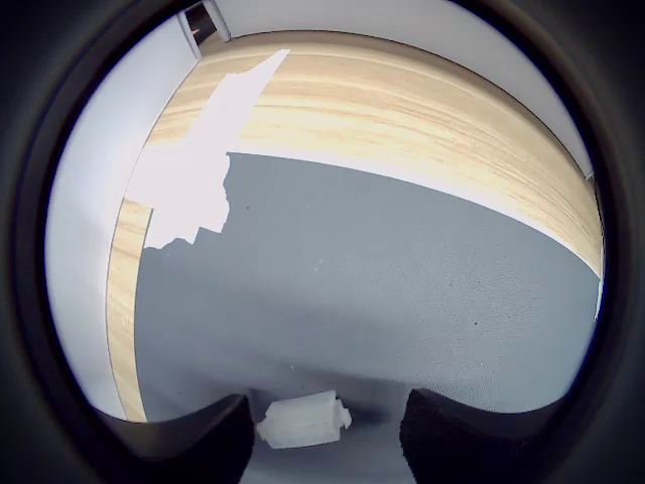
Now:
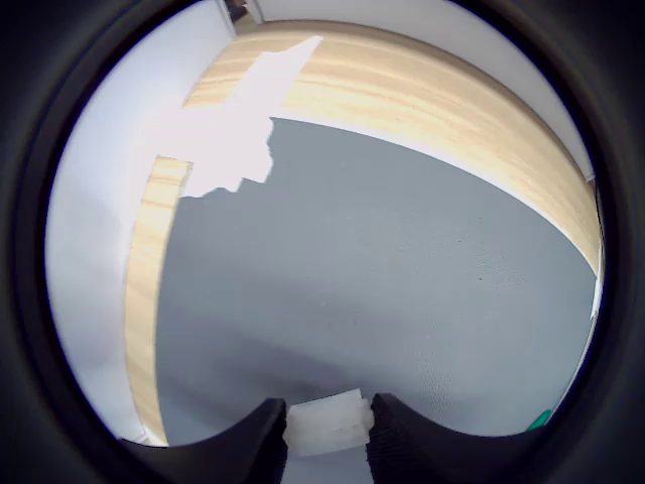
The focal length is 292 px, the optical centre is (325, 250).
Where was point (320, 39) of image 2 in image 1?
[287, 53]
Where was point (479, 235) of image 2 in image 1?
[475, 272]
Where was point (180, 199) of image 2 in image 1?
[143, 250]
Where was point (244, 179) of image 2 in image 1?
[201, 229]
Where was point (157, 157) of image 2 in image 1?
[123, 200]
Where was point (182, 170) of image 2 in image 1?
[146, 217]
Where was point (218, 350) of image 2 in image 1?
[196, 402]
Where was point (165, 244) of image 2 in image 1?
[136, 295]
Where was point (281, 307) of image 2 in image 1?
[252, 366]
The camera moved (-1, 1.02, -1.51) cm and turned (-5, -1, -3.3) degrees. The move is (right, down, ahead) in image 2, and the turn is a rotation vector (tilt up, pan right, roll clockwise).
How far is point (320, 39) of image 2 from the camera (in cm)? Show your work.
Match in image 1: (287, 53)
Lens distortion: too large to triangulate
Estimated depth ≈ 12.2 cm
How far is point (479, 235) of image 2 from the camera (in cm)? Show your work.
Match in image 1: (475, 272)
Lens distortion: too large to triangulate
Estimated depth ≈ 10.7 cm
